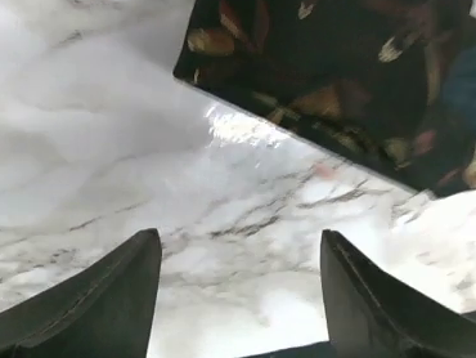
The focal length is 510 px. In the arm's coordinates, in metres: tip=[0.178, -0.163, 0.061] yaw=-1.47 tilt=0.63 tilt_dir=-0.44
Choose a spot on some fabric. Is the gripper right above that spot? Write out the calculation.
Fabric: pixel (333, 28)
Spot straight below the gripper: (190, 181)
Error right in the picture ≈ 0.028 m
Error up in the picture ≈ 0.060 m
Picture right, in the arm's axes = (cos(yaw), sin(yaw)) = (cos(-1.47), sin(-1.47)) = (0.101, -0.995)
Picture up, in the arm's axes = (-sin(yaw), cos(yaw)) = (0.995, 0.101)
Move = error right × picture right + error up × picture up = 0.028 × (0.101, -0.995) + 0.060 × (0.995, 0.101) = (0.063, -0.022) m
New position = tip + move = (0.178, -0.163) + (0.063, -0.022) = (0.241, -0.185) m
Distance to move = √(0.063² + (-0.022)²) = 0.067 m
Lined up (within 0.02 m)? 0.067 ≥ 0.02, so no
